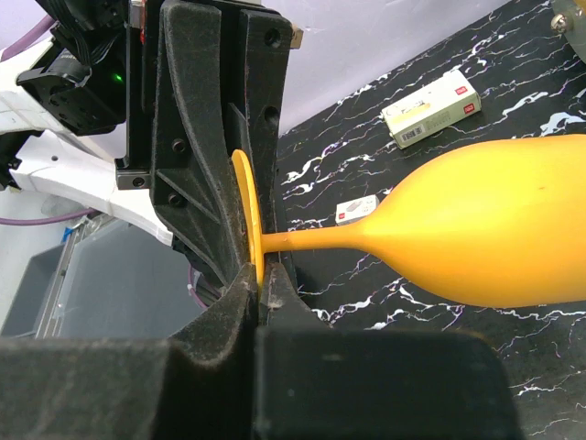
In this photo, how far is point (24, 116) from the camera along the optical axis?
32.1 cm

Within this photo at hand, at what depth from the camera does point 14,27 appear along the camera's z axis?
0.582m

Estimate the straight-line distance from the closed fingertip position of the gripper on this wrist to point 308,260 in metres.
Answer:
0.386

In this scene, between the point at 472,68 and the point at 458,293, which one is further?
the point at 472,68

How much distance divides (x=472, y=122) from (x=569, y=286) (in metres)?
0.408

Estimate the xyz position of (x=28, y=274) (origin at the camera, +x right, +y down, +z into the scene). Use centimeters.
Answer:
(-151.2, 31.2, 221.2)

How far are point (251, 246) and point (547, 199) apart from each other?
4.45 inches

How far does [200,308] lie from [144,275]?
0.598ft

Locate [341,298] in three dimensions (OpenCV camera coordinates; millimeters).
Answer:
(58, 93, 474)

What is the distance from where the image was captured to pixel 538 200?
15.0 centimetres

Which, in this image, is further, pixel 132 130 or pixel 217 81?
pixel 132 130

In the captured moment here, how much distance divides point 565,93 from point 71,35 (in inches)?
20.03

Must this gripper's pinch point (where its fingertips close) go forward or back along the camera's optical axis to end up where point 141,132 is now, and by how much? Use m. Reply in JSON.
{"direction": "forward", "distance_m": 0.046}

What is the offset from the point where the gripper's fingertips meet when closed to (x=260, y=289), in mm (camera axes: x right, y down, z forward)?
(2, 2, -30)

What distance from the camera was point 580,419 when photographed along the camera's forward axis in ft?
1.001

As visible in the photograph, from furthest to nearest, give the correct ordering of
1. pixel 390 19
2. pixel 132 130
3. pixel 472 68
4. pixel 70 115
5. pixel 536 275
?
pixel 390 19 > pixel 472 68 > pixel 70 115 > pixel 132 130 > pixel 536 275

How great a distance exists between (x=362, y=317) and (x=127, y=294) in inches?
18.01

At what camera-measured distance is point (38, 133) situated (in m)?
0.444

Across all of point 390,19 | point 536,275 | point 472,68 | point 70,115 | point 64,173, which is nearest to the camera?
point 536,275

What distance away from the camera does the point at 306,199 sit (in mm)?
599

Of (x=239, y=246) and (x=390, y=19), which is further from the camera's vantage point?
(x=390, y=19)

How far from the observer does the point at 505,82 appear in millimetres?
523

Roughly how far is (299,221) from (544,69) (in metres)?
0.368

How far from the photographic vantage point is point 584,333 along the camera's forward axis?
33.3 centimetres

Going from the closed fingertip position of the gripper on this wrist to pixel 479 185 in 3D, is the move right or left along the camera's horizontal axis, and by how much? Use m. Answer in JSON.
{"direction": "right", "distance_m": 0.084}

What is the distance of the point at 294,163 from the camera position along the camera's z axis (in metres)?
0.661

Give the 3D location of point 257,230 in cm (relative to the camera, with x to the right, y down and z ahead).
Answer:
(-1.4, 0.4, 15.3)
